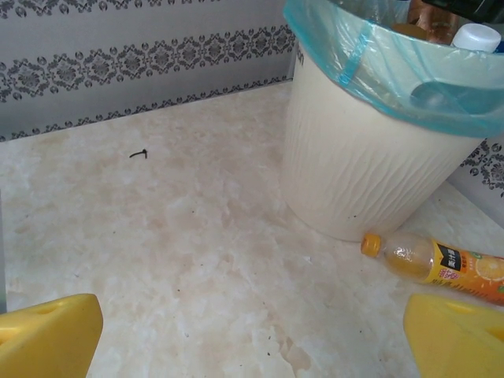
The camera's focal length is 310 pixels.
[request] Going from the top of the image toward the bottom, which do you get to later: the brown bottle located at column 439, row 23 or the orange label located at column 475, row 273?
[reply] The orange label.
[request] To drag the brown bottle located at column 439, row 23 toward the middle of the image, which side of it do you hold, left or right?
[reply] Left.
